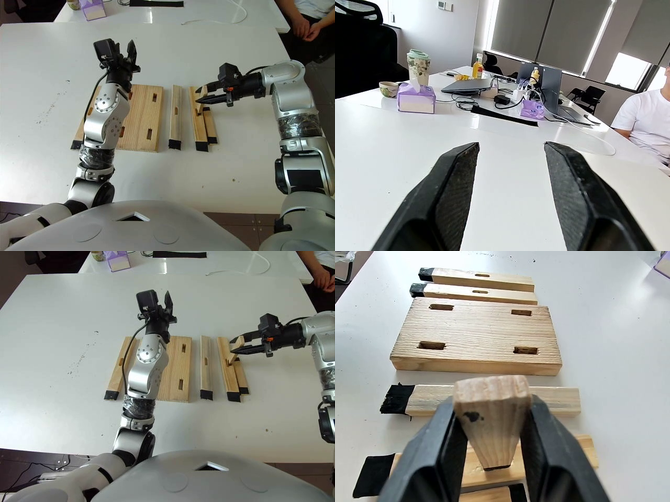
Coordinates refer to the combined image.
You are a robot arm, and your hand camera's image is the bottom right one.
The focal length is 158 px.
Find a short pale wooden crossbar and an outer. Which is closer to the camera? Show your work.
Short pale wooden crossbar: at (490, 408), depth ≈ 6.6 cm
Outer: at (479, 276), depth ≈ 31.9 cm
Depths: 6.6 < 31.9
Answer: short pale wooden crossbar
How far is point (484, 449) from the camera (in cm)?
9.3
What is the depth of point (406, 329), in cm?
21.4
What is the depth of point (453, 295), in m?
0.28
